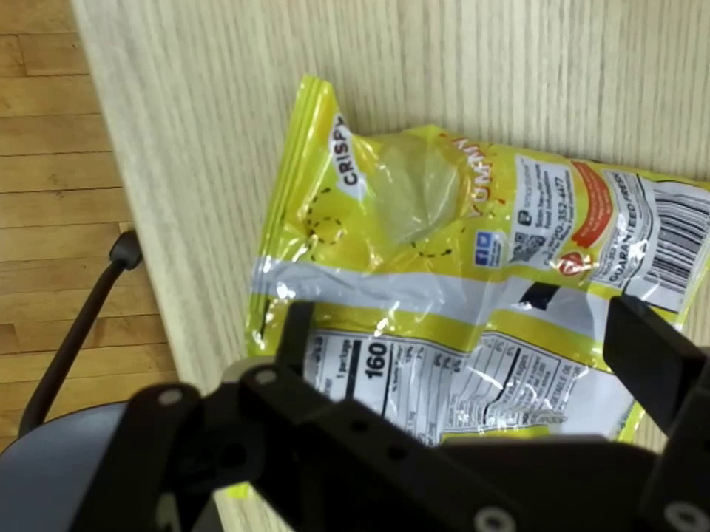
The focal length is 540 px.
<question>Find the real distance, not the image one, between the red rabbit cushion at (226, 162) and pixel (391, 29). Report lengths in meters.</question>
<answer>I can't spot any red rabbit cushion.</answer>
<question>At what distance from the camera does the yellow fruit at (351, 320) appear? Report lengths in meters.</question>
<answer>I can't spot any yellow fruit.</answer>
